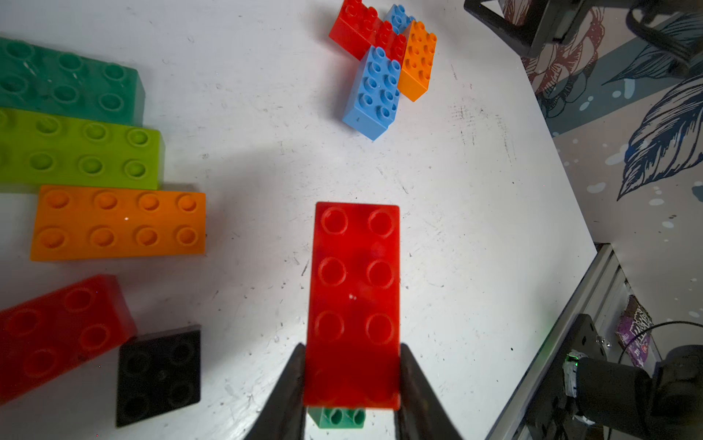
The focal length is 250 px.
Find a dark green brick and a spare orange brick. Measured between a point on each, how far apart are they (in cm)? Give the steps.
Dark green brick: at (68, 80), depth ≈ 11.9 cm
Spare orange brick: at (118, 223), depth ≈ 11.7 cm
Gap across the image ≈ 7.0 cm
Depth gap = 11.9 - 11.7 = 0.2 cm
Total distance = √(gap across the image² + depth gap²) = √(7.0² + 0.2²) = 7.0 cm
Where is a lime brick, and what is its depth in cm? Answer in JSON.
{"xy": [84, 148], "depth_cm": 11.7}
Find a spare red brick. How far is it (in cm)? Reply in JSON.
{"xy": [57, 335], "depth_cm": 10.0}
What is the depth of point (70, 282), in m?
0.119
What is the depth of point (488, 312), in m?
0.266
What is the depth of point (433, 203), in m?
0.257
